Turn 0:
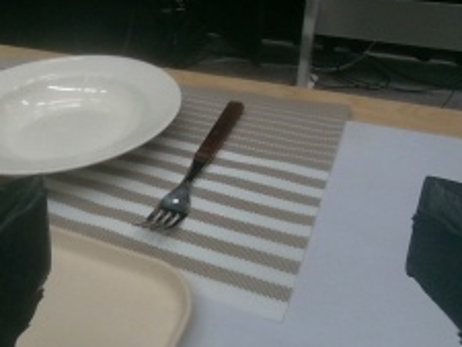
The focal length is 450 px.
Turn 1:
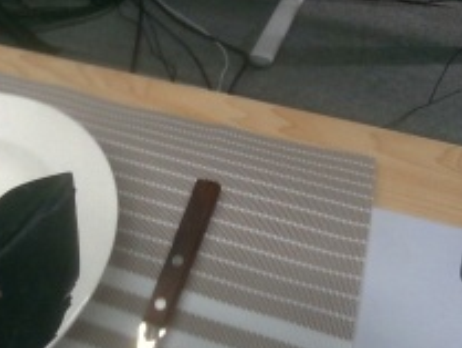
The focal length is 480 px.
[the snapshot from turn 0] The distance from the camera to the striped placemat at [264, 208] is 12.9 inches.
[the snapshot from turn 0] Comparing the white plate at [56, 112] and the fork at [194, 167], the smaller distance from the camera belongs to the fork.
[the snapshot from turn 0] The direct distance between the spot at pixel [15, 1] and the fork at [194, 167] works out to 56.8 inches.
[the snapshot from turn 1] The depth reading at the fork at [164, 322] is 9.7 inches.
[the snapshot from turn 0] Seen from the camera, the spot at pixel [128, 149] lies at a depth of 12.7 inches.
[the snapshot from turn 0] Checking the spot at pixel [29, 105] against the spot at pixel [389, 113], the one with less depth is the spot at pixel [29, 105].
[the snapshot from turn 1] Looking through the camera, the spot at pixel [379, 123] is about 51.2 inches away.
